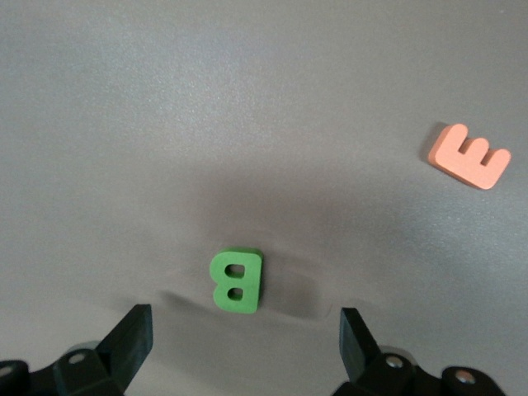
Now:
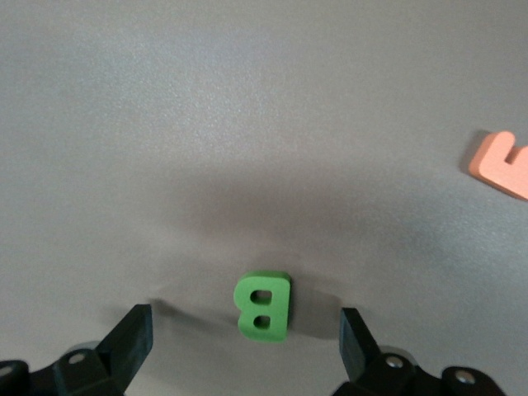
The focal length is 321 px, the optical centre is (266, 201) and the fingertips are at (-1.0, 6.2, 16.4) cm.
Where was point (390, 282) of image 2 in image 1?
[355, 261]
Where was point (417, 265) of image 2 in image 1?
[379, 245]
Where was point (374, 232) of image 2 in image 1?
[341, 214]
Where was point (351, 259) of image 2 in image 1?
[319, 238]
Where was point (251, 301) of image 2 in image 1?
[226, 275]
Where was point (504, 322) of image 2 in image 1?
[456, 299]
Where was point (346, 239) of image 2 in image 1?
[315, 220]
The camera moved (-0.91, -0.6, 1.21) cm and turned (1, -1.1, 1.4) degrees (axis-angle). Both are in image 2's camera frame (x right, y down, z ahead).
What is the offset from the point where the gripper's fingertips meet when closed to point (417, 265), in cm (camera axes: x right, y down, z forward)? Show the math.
Same point in image 1: (379, 245)
Lens distortion: small
Without the rotation = (379, 245) rotated by (-1, 1.1, -1.4) degrees = (387, 248)
Shift in x = 387 - 417 = -30 px
Pixels from centre = 387 - 266 = 121 px
Depth = (focal length * move right - pixels from centre * move ahead) / shift = (321 * (-0.91) - 121 * 1.21) / (-30) = (-292.11 - 146.41) / (-30) = -438.52 / (-30) = 14.6 cm
Right of the camera = (x - centre x) * depth / focal length = (417 - 266) * 14.6 / 321 = 6.9 cm
Down from the camera = (y - centre y) * depth / focal length = (265 - 201) * 14.6 / 321 = 2.9 cm
From the fingertips = (right, down, depth) - fingertips = (6.9, 2.9, 14.6) - (-1.0, 6.2, 16.4) = (7.9, -3.3, -1.8) cm
If I closed now, would that point be between the fingertips? no
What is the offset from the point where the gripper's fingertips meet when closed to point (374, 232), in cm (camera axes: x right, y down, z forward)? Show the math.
Same point in image 1: (341, 214)
Lens distortion: small
Without the rotation = (341, 214) rotated by (-1, 1.1, -1.4) degrees = (348, 218)
Shift in x = 348 - 374 = -26 px
Pixels from centre = 348 - 266 = 82 px
Depth = (focal length * move right - pixels from centre * move ahead) / shift = (321 * (-0.91) - 82 * 1.21) / (-26) = (-292.11 - 99.22) / (-26) = -391.33 / (-26) = 15.1 cm
Right of the camera = (x - centre x) * depth / focal length = (374 - 266) * 15.1 / 321 = 5.1 cm
Down from the camera = (y - centre y) * depth / focal length = (232 - 201) * 15.1 / 321 = 1.5 cm
From the fingertips = (right, down, depth) - fingertips = (5.1, 1.5, 15.1) - (-1.0, 6.2, 16.4) = (6.1, -4.7, -1.3) cm
If I closed now, would that point be between the fingertips? no
